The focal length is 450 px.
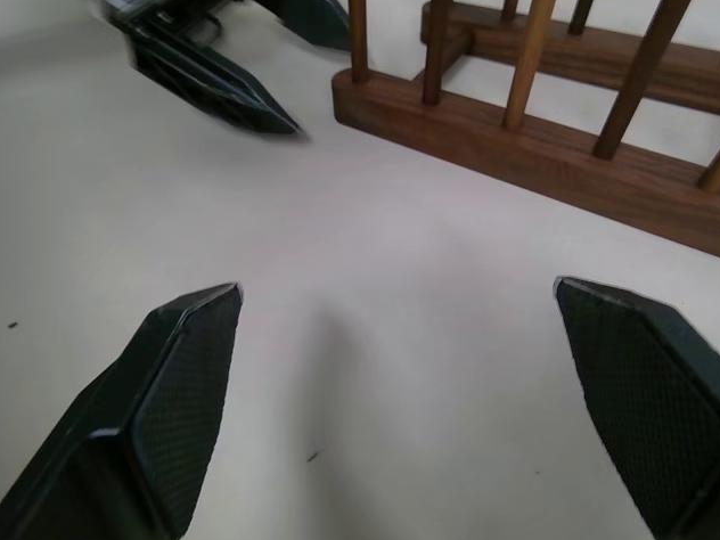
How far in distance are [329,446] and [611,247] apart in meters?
0.123

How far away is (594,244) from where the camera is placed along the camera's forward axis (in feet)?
0.546

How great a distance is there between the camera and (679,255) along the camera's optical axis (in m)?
0.161

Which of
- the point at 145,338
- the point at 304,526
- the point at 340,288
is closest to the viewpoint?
the point at 145,338

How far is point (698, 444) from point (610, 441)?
2.0cm

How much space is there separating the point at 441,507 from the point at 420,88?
17.6cm

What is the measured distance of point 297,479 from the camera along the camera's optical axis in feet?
0.395

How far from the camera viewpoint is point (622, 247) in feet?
0.540

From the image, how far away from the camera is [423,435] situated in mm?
125

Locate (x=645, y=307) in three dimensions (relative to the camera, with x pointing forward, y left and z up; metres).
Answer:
(0.076, -0.048, -0.006)

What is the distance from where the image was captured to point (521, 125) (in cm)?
18.4

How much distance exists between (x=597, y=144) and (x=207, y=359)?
16.2cm

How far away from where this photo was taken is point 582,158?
171 millimetres

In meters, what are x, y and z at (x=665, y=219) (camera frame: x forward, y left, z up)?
(0.163, -0.112, 0.018)

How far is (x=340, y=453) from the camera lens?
0.124 meters

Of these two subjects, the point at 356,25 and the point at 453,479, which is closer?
the point at 453,479

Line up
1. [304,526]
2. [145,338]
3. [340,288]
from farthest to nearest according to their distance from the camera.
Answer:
1. [340,288]
2. [304,526]
3. [145,338]

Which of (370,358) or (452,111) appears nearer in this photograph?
(370,358)

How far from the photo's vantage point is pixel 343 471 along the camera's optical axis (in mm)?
121

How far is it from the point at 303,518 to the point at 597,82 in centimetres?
24.3

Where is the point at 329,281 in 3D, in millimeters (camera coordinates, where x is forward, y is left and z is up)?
(160, 11, -4)

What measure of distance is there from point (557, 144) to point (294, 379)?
5.30 inches

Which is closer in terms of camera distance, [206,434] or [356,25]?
[206,434]
